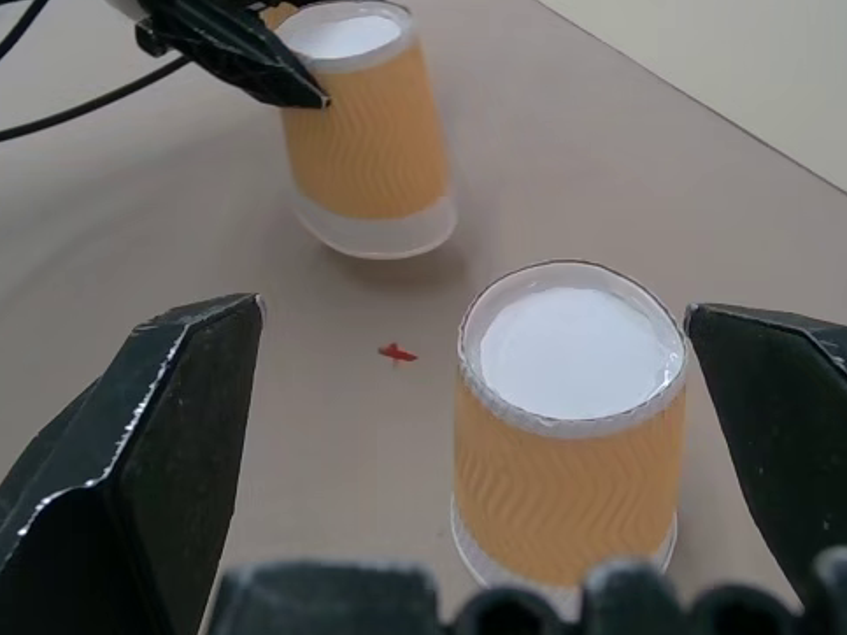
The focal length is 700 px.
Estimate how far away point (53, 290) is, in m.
0.324
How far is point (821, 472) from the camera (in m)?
0.072
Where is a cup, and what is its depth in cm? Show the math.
Location: (570, 355)
Opposite edges: (455, 433), (683, 443)
Apparent span = sqrt((683 - 455)^2 + (443 - 433)^2) = 228 px
Physical span: about 5.6 cm
Depth = focal length * physical span / apparent span = 700 * 5.6 / 228 = 17.2 cm
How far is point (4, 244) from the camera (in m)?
0.353
